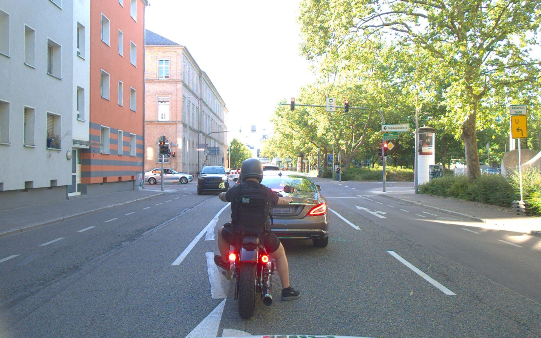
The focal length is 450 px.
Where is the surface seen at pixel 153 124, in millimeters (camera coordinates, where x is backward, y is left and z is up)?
(-48021, 12864, 4225)

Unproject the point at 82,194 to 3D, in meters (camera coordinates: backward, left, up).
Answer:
(-21.80, 9.23, -1.31)

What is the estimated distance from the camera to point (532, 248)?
364 inches

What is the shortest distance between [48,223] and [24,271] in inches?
253

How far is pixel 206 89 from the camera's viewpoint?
66055 millimetres

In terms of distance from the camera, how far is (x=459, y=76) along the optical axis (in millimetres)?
19934

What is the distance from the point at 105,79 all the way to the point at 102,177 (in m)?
5.06

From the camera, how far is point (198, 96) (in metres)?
60.2

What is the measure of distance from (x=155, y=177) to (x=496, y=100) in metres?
27.7

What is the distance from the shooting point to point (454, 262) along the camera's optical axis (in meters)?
7.63

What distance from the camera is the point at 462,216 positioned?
51.4 ft

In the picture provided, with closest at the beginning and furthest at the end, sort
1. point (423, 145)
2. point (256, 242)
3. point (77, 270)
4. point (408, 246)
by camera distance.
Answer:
point (256, 242), point (77, 270), point (408, 246), point (423, 145)

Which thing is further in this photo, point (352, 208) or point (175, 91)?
point (175, 91)

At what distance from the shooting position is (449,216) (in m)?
15.5

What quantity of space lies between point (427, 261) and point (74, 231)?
824 centimetres

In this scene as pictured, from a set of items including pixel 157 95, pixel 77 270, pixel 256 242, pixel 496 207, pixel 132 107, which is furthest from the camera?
pixel 157 95

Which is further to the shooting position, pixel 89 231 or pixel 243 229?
pixel 89 231

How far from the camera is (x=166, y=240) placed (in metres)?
9.68

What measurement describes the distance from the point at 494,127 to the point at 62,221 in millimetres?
23094

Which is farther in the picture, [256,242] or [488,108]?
[488,108]

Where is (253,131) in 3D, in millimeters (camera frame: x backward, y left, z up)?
(-51954, 2475, 3774)

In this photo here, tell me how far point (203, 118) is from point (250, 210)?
59.7 metres

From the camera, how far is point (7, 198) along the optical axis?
15106 millimetres
